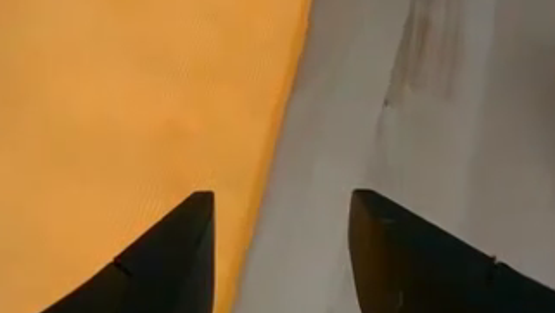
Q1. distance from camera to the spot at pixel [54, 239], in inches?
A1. 8.4 inches.

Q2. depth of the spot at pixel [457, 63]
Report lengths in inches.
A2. 11.7 inches.

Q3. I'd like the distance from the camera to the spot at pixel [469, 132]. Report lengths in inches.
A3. 10.9 inches.

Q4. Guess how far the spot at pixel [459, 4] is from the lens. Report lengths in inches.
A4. 12.4 inches.

